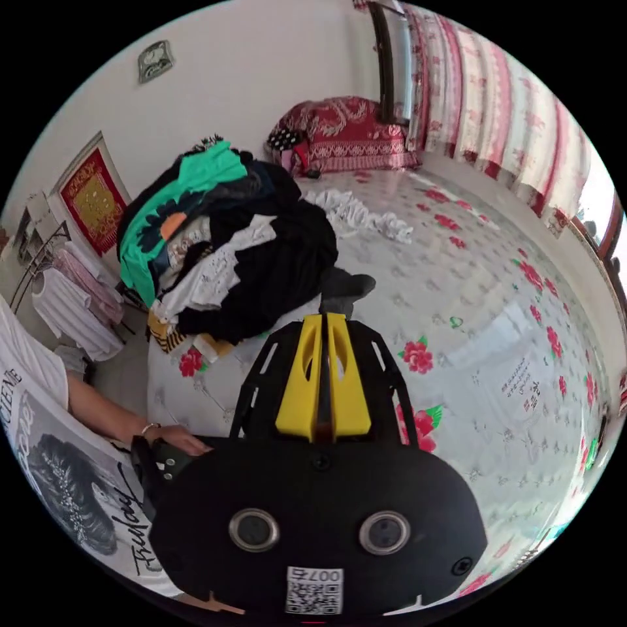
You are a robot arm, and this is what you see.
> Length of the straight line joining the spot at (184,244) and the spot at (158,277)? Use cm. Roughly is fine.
17
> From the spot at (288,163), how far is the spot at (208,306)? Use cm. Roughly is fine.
122
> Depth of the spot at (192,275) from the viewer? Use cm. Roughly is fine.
46
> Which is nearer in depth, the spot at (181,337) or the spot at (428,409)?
spot at (428,409)
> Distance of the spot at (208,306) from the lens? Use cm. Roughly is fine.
44
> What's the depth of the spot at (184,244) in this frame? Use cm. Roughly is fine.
57
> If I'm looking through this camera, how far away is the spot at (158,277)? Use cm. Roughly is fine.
55
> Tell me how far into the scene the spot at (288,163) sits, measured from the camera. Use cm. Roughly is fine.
101
